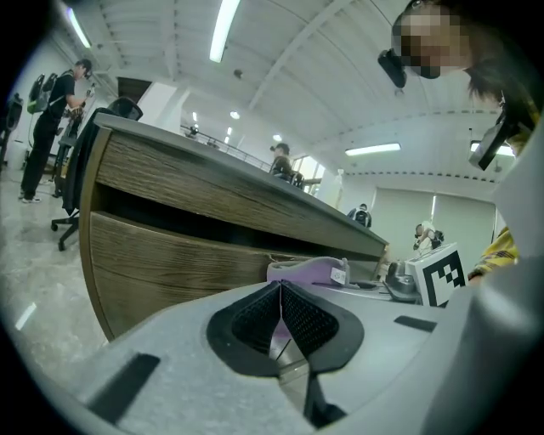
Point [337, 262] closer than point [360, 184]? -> Yes
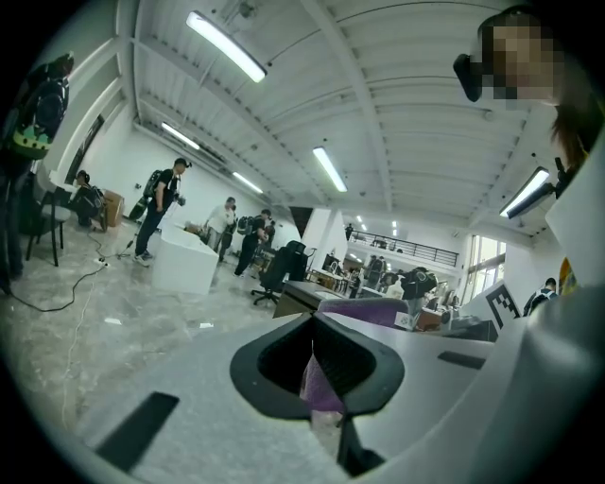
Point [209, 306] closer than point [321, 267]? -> Yes
